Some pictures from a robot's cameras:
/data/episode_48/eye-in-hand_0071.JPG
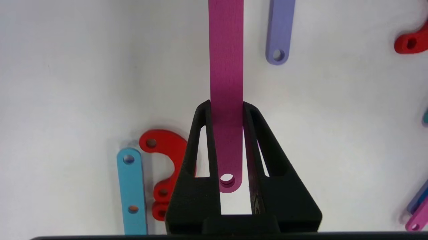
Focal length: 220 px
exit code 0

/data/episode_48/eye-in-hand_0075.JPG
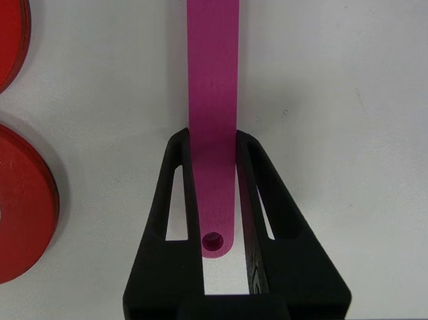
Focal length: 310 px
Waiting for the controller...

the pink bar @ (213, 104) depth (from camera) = 0.108 metres
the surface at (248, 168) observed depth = 0.102 metres
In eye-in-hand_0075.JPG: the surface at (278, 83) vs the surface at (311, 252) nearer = The surface at (311, 252)
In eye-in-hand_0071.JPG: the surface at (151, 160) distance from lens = 0.198 metres
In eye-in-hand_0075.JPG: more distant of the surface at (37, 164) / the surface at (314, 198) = The surface at (314, 198)
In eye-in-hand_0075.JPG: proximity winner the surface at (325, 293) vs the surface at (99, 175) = The surface at (325, 293)
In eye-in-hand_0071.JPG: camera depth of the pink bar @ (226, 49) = 0.116 metres
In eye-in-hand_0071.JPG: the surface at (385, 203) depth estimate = 0.246 metres
